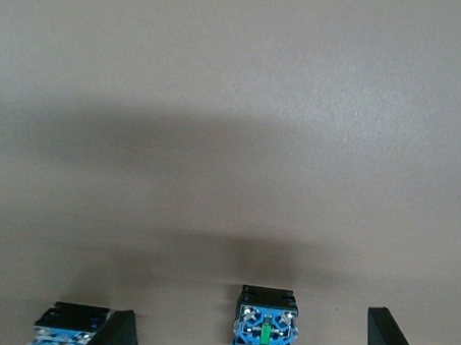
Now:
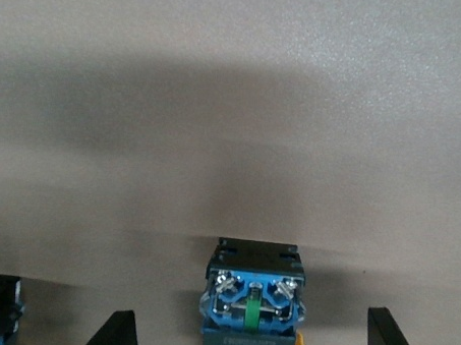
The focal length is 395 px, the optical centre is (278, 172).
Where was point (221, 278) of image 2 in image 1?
[246, 311]
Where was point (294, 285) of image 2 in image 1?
[291, 316]
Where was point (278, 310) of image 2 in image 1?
[281, 332]
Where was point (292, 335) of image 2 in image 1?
out of view
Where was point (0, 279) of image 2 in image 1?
[99, 310]
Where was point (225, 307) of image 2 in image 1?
[248, 330]
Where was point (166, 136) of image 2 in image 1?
[213, 221]
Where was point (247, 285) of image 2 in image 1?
[263, 315]
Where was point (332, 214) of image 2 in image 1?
[315, 270]
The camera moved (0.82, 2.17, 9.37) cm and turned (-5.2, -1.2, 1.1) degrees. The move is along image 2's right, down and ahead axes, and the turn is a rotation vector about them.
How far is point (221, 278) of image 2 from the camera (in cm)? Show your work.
Match in image 1: (246, 311)
Lens distortion: small
Corrected for the turn = (246, 311) rotated by (5.2, 1.2, -1.1) degrees = (257, 272)
Disparity in x = 257 - 221 = 36 px
Pixels from centre = 257 - 278 = -21 px
Depth = (focal length * move right - pixels from centre * move ahead) / disparity = (395 * 0.82 - (-21) * 9.37) / 36 = (323.9 - (-196.77)) / 36 = 520.67 / 36 = 14.5 cm
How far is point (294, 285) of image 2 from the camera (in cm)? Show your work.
Match in image 1: (291, 316)
Lens distortion: small
Corrected for the turn = (291, 316) rotated by (5.2, 1.2, -1.1) degrees = (301, 276)
Disparity in y = 276 - 285 = -9 px, too small to triangulate
Depth: about 13.8 cm
